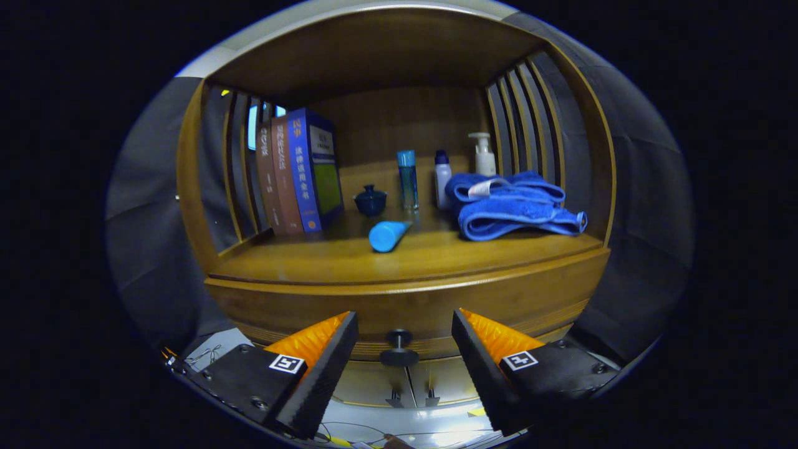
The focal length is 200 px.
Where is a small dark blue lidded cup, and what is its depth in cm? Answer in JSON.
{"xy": [370, 201], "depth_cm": 38.9}
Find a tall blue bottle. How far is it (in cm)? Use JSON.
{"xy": [408, 178], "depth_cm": 39.9}
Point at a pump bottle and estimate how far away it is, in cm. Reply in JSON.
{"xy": [483, 154], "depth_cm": 39.0}
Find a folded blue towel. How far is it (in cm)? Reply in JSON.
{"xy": [514, 206], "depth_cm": 20.5}
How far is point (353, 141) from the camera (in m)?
0.46
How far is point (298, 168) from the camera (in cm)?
31.7
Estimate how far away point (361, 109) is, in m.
0.43
